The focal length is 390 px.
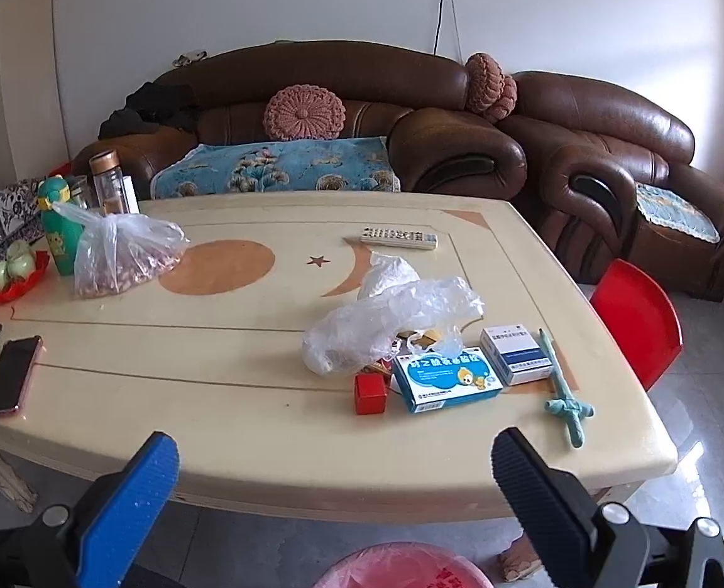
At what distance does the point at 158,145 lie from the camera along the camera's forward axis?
1.446 m

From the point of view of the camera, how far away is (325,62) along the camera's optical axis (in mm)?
1656

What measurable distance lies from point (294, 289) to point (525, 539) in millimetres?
590

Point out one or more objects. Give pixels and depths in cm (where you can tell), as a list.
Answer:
- crumpled clear bag (386, 318)
- counter (224, 426): 36.2 cm

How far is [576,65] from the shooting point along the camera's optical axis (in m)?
1.729

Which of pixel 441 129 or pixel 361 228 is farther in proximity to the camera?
pixel 441 129

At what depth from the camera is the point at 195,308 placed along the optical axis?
1.756 feet

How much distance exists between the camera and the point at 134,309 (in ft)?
1.741

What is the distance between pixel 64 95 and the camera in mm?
1858

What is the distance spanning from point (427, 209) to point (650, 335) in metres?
0.559

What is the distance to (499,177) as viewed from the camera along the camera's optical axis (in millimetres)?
1295

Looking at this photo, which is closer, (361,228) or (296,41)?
(361,228)

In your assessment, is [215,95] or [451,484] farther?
[215,95]

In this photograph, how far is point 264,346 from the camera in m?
0.470

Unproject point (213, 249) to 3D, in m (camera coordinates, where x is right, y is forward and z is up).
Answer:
(-0.278, 0.693, 0.088)

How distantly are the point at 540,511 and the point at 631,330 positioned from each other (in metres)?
0.726

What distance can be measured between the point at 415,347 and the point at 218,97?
184.7 centimetres

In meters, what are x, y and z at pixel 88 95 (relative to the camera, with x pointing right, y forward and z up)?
(-1.811, 1.882, 1.416)
